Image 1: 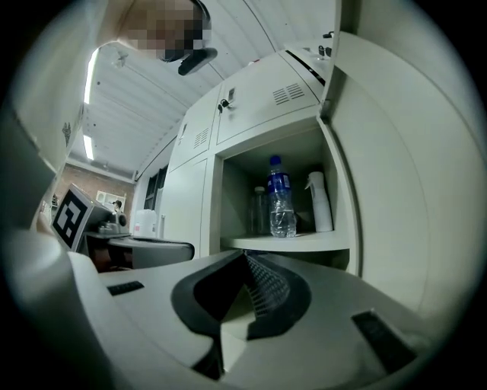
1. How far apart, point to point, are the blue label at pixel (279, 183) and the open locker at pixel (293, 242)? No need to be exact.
15 cm
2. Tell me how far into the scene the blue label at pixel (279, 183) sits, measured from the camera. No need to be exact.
29 cm
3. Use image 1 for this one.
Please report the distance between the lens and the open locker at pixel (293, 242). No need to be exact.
19 cm
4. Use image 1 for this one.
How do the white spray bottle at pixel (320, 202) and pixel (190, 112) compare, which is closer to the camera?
the white spray bottle at pixel (320, 202)
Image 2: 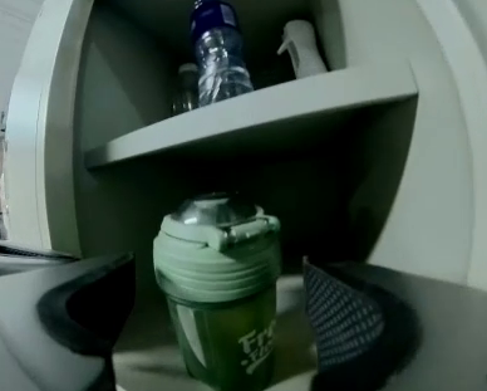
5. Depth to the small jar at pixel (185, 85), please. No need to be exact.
29 cm
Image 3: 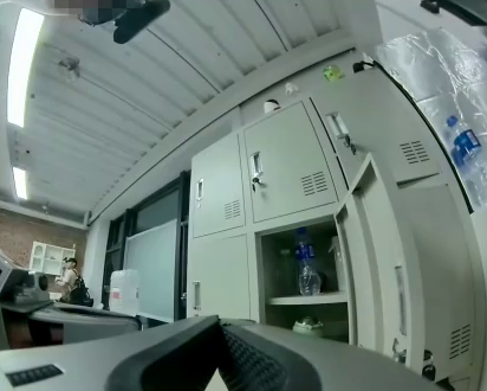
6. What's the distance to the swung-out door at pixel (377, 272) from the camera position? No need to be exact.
25 cm
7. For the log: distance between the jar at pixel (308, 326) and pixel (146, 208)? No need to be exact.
280 cm
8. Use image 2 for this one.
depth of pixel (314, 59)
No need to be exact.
24 cm
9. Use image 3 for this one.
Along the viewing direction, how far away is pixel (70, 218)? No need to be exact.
293 cm
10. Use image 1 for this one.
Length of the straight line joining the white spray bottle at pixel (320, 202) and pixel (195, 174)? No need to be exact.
38 cm
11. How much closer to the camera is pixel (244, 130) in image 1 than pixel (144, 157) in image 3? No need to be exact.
194 cm
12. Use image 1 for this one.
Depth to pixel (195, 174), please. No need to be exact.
30 cm
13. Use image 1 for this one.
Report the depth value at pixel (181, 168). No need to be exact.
37 cm
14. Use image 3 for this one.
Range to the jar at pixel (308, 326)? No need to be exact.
39 cm
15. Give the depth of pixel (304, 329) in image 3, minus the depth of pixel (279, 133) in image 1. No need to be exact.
18 cm
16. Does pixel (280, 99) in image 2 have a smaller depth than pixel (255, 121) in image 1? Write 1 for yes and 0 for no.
1
